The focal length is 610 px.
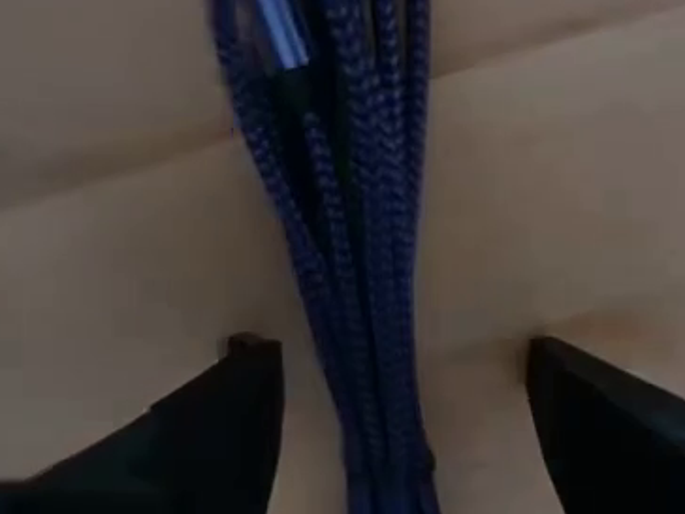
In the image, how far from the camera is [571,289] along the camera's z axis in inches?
4.43

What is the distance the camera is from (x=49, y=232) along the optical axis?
11.1 cm

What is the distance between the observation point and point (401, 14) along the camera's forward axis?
0.323 feet

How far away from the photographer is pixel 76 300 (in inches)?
4.52

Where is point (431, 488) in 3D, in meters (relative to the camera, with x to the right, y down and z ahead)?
(0.018, 0.046, 0.119)

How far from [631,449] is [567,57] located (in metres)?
0.063

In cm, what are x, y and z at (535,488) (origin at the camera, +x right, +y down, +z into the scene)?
(4.1, 4.9, 12.6)

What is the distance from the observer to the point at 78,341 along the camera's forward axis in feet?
0.384

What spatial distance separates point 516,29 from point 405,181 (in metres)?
0.031

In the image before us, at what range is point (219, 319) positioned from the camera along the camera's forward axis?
116mm

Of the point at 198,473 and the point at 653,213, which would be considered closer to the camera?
the point at 198,473

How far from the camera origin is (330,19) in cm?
9.6

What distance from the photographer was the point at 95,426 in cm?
12.3

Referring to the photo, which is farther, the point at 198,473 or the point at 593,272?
the point at 593,272

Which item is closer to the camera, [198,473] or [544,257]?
[198,473]

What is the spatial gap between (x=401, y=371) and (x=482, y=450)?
29 mm

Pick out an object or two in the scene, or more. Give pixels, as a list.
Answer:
- purple braided cable (326, 200)

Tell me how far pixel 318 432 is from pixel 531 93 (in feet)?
0.248
